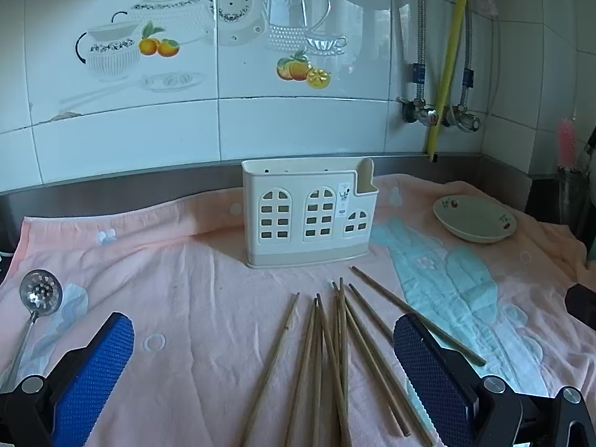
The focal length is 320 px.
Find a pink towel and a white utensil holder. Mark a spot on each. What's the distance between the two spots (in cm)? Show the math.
Pink towel: pixel (168, 266), depth: about 46.0 cm
White utensil holder: pixel (308, 211), depth: about 43.0 cm
Gap in the image plane: about 21.4 cm
Depth gap = 46.0 - 43.0 = 3.0 cm
Total distance = sqrt(gap in the image plane^2 + depth gap^2) = sqrt(21.4^2 + 3.0^2) = 21.6 cm
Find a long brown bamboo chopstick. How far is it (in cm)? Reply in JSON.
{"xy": [279, 341], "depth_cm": 33.4}
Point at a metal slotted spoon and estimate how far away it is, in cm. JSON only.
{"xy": [40, 292], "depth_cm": 34.8}
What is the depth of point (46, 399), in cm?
6.1
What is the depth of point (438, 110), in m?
0.58
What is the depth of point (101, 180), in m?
0.49
